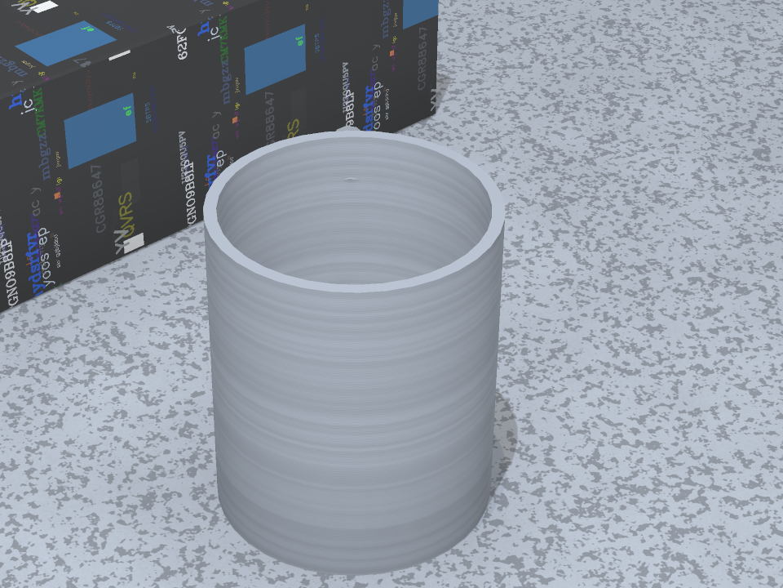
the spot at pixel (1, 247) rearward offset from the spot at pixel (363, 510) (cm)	8.6
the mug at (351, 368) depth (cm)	43.0
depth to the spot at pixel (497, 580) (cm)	46.5
